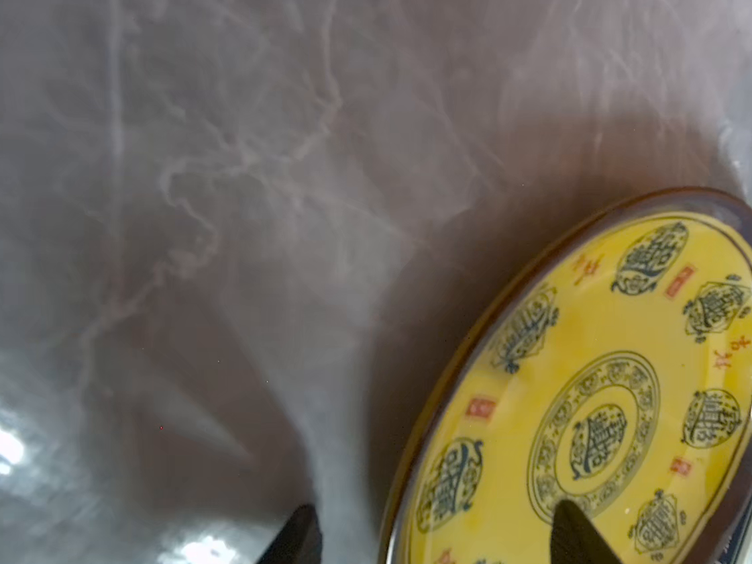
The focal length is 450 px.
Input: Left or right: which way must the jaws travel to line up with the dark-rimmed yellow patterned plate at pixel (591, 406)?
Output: right
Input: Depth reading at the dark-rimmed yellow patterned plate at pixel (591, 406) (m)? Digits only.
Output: 0.133
